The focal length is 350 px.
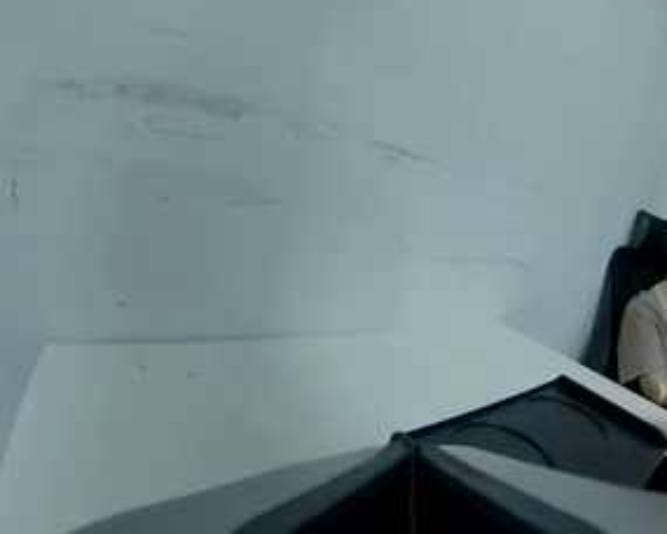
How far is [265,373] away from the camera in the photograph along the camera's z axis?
1.364 ft

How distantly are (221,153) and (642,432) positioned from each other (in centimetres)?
54.0

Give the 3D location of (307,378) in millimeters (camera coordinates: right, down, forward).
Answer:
(-33, 133, 421)

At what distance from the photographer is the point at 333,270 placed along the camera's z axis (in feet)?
1.681

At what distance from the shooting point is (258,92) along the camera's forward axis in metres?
0.401

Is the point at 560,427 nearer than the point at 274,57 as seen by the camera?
Yes

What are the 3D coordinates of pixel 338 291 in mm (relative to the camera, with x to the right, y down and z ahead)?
(6, 36, 527)

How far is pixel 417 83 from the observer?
1.564 ft

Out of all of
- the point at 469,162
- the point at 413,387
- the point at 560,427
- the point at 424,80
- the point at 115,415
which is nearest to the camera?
the point at 560,427

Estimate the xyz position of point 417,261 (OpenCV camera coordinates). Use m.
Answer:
(0.139, -0.010, 0.575)

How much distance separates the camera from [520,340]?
2.126 feet

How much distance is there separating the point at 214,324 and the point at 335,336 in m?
0.181

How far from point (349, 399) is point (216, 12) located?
1.512ft

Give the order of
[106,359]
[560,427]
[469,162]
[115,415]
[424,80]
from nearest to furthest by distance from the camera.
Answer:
[560,427]
[115,415]
[106,359]
[424,80]
[469,162]

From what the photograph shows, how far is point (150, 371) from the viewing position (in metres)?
0.376

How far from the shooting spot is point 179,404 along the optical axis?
336 millimetres

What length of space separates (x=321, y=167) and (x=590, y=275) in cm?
92.6

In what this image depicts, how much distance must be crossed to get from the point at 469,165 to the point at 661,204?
1.222 meters

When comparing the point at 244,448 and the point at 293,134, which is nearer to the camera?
the point at 244,448

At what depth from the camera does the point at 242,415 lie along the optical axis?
338 millimetres

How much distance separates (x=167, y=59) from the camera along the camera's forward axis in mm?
350

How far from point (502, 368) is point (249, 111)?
1.706ft

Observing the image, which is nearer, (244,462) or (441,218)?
(244,462)
